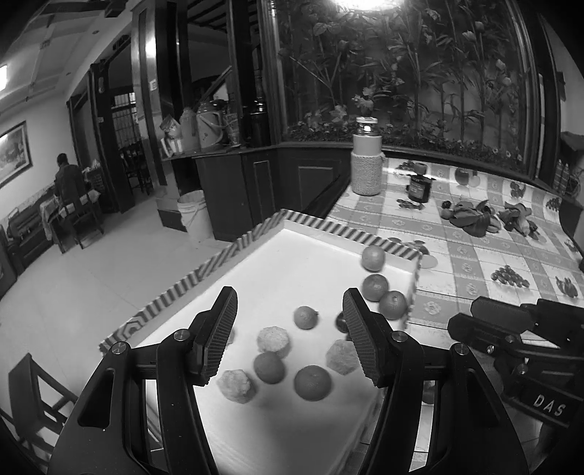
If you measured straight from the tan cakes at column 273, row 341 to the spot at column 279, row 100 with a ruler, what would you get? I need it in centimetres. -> 147.0
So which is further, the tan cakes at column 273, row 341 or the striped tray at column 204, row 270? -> striped tray
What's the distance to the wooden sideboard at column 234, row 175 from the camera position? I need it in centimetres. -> 144.5
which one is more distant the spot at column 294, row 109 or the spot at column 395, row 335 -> spot at column 294, row 109
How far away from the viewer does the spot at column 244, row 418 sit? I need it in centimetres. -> 13.9
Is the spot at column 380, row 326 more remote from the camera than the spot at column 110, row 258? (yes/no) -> no
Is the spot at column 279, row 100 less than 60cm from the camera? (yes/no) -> no
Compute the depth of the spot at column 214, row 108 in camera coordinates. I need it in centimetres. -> 131.3
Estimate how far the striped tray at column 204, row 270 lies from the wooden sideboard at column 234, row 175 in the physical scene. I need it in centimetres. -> 130.9
